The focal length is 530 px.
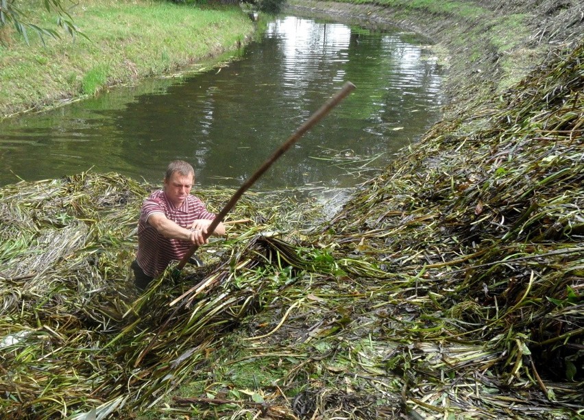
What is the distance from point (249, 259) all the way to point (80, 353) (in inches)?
51.3

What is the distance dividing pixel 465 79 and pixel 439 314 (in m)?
11.4

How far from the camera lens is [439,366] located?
2756 mm

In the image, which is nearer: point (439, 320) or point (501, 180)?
point (439, 320)

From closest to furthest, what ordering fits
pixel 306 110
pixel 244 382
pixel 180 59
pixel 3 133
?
1. pixel 244 382
2. pixel 3 133
3. pixel 306 110
4. pixel 180 59

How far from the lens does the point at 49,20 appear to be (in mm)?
14875

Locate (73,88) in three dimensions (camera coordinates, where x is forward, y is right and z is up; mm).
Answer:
(12391, -5113, 2849)

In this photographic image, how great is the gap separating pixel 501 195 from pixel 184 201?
247 centimetres

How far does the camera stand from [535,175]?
4223 millimetres

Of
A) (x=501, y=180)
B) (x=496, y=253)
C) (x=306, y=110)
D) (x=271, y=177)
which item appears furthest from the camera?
(x=306, y=110)

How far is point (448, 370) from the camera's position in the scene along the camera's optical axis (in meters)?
2.74

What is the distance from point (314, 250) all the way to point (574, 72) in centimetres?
437

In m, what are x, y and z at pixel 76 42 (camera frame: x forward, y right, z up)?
(13.29, -5.40, 4.19)

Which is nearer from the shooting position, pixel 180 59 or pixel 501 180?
pixel 501 180

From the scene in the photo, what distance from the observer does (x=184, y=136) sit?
9.99m

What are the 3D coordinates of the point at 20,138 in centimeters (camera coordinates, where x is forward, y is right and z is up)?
(946, -483, 128)

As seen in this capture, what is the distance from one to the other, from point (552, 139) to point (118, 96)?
10755mm

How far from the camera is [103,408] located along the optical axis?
283 cm

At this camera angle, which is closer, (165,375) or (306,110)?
(165,375)

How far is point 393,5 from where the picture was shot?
33906 mm

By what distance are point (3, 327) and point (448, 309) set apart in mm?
3090

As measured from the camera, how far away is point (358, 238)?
445 centimetres

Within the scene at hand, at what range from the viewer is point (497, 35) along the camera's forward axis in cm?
1539
